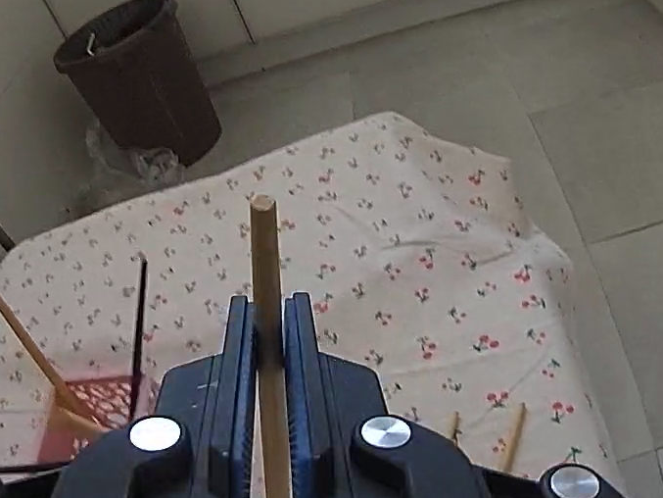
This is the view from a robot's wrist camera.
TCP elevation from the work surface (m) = 0.249
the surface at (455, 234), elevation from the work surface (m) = 0.000
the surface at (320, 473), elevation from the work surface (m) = 0.278
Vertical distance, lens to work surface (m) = 0.352
